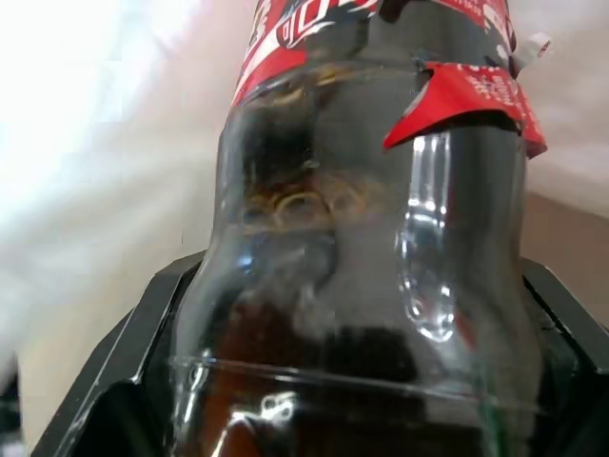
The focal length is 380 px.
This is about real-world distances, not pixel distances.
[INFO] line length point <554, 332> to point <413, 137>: 4.3 cm
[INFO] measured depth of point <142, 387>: 5.8 cm
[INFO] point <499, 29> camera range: 6.8 cm
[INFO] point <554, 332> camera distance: 6.5 cm
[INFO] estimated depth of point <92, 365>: 6.0 cm
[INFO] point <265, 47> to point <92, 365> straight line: 6.4 cm
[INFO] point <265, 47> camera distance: 7.2 cm
